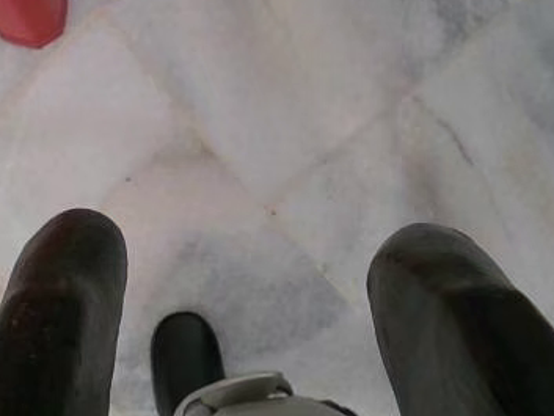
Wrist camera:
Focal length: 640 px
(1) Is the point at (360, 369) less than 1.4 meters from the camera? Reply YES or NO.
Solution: YES.
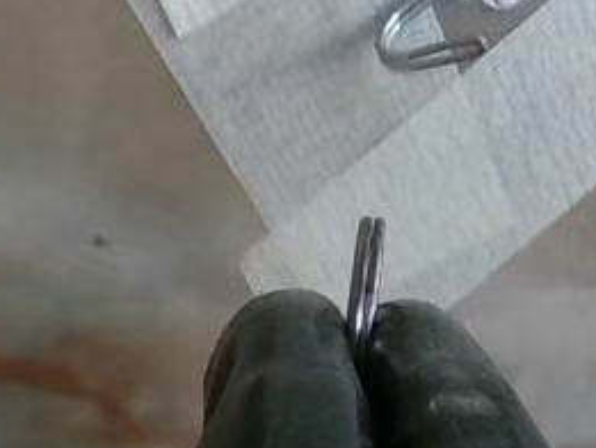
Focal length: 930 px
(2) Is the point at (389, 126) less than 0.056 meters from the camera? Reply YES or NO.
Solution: NO.
